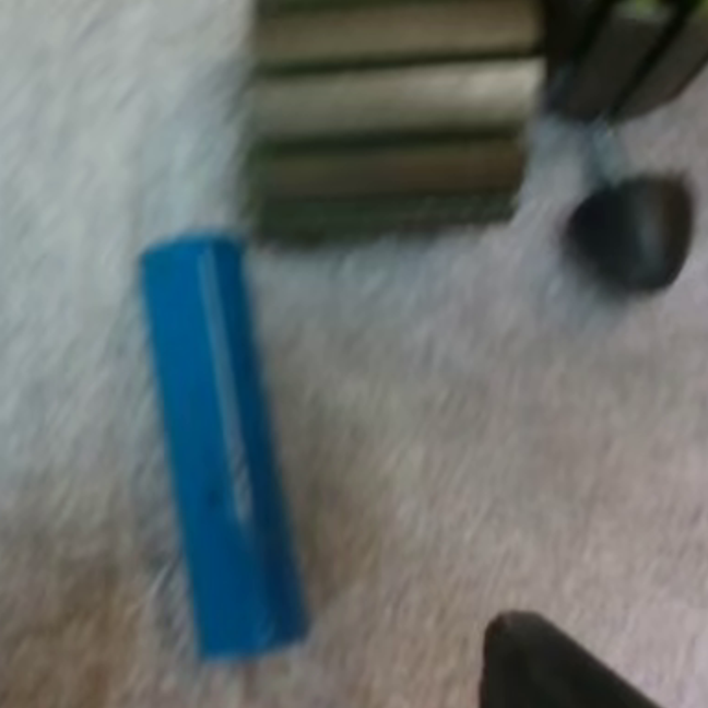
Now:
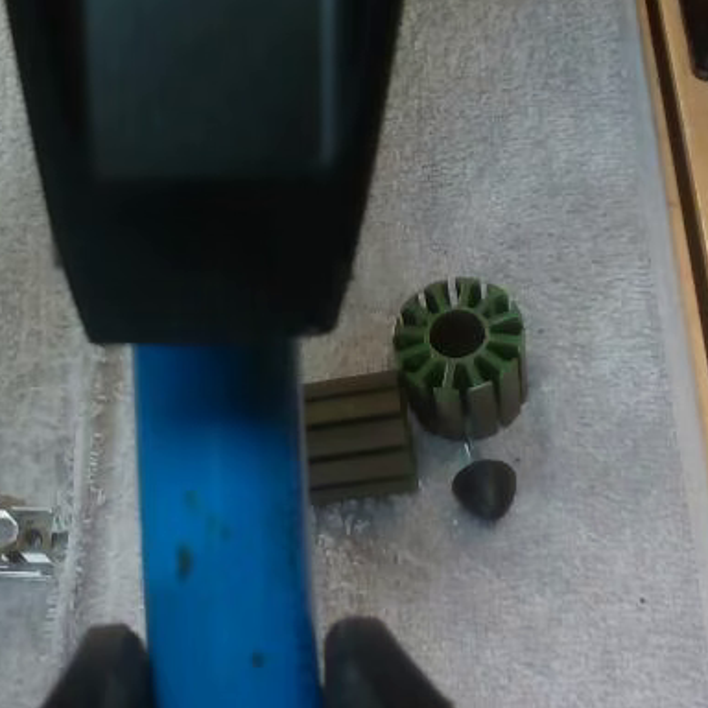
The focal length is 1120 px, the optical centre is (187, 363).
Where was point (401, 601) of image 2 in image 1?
[431, 440]
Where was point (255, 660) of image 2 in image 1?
moved
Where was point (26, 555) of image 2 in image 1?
out of view
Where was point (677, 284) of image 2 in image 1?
out of view
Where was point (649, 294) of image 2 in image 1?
out of view
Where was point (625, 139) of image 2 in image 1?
out of view
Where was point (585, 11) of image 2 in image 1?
out of view
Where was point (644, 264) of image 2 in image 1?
out of view
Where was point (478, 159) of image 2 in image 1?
out of view
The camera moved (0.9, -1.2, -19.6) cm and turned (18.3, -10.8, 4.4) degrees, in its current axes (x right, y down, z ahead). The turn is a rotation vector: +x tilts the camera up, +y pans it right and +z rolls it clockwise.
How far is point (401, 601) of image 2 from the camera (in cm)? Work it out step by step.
In image 1: (431, 440)
Lens distortion: small
With the camera's turn undone = (431, 440) rotated by (-18.3, 10.8, -4.4) degrees = (717, 808)
Shift in x = 717 - 401 = 316 px
Pixels from centre = 717 - 187 = 530 px
Depth = (focal length * move right - pixels from centre * move ahead) / shift = (1120 * 0.9 - 530 * (-19.6)) / 316 = (1008 - (-10388)) / 316 = 11396 / 316 = 36.1 cm
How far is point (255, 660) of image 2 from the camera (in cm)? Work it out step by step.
In image 1: it moved, so can't triangulate
Estimated depth ~ 9.4 cm
